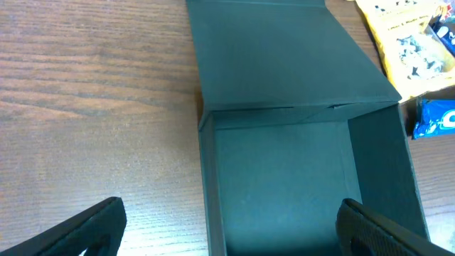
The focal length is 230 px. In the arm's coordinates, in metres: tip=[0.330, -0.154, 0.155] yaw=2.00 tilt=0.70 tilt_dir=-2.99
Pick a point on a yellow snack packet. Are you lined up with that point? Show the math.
Yellow snack packet: pixel (417, 60)
Going straight down, the gripper lands at: (194, 189)
Offset right in the image ≈ 0.292 m
Offset up in the image ≈ 0.171 m
Image right, in the arm's axes = (cos(yaw), sin(yaw)) = (cos(2.00), sin(2.00)) = (-0.416, 0.909)
Image up, in the arm's axes = (-sin(yaw), cos(yaw)) = (-0.909, -0.416)
Move = offset right × image right + offset up × image up = 0.292 × (-0.416, 0.909) + 0.171 × (-0.909, -0.416) = (-0.277, 0.194) m
Target = tip + move = (0.330, -0.154) + (-0.277, 0.194) = (0.053, 0.040) m
Length of the move = √((-0.277)² + 0.194²) = 0.338 m
Lined up (within 0.02 m)? 0.338 ≥ 0.02, so no
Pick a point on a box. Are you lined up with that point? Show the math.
Box: pixel (302, 138)
Going straight down, the gripper lands at: (194, 189)
Offset right in the image ≈ 0.132 m
Offset up in the image ≈ 0.062 m
Image right, in the arm's axes = (cos(yaw), sin(yaw)) = (cos(2.00), sin(2.00)) = (-0.416, 0.909)
Image up, in the arm's axes = (-sin(yaw), cos(yaw)) = (-0.909, -0.416)
Move = offset right × image right + offset up × image up = 0.132 × (-0.416, 0.909) + 0.062 × (-0.909, -0.416) = (-0.111, 0.094) m
Target = tip + move = (0.330, -0.154) + (-0.111, 0.094) = (0.219, -0.060) m
Length of the move = √((-0.111)² + 0.094²) = 0.145 m
Lined up (within 0.02 m)? 0.145 ≥ 0.02, so no
